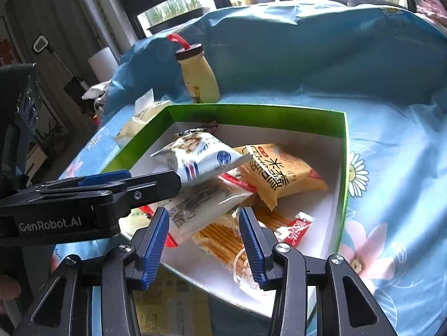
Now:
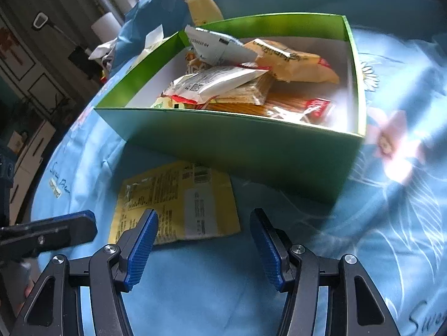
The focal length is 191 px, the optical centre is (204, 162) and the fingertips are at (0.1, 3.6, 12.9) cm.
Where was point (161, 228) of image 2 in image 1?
[149, 327]
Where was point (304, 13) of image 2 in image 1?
[301, 106]
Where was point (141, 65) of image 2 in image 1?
[133, 142]
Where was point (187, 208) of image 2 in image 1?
[169, 314]
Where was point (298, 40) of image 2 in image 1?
[292, 134]
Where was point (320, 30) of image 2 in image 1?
[316, 126]
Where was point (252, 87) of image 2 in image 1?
[234, 214]
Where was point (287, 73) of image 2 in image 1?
[271, 201]
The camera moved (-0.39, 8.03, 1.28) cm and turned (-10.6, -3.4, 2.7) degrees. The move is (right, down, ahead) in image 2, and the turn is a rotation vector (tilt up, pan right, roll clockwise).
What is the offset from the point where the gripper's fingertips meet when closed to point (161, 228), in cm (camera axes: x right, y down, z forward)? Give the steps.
Match in image 1: (149, 327)
Lens distortion: too large to triangulate
Depth by eye ≈ 14.4 cm
Right of the camera ≈ -3.4 cm
Down from the camera ≈ 5.3 cm
From the fingertips = (right, down, depth) - fingertips = (-3.4, 5.3, 14.4) - (0.1, 3.6, 12.9) = (-3.5, 1.7, 1.5) cm
Would the fingertips close on that exact spot? no
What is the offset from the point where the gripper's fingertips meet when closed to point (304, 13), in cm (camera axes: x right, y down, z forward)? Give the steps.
Match in image 1: (301, 106)
Lens distortion: too large to triangulate
Depth by eye ≈ 15.3 cm
Right of the camera ≈ 12.1 cm
Down from the camera ≈ -18.0 cm
From the fingertips = (right, down, depth) - fingertips = (12.1, -18.0, 15.3) - (0.1, 3.6, 12.9) = (12.0, -21.6, 2.4) cm
Would the fingertips close on that exact spot? no
